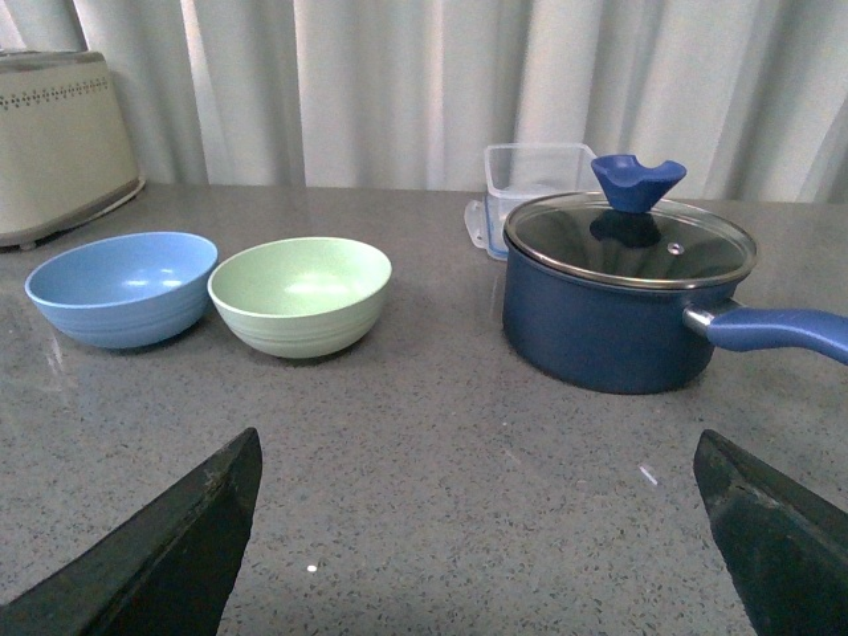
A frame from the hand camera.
**What direction, left or right, puts the gripper in line with the blue bowl seen at column 127, row 284?**
I'd say left.

**Euclidean distance, fingertips → the green bowl seen at column 296, row 297 in mm?**
Around 372 mm to the green bowl seen at column 296, row 297.

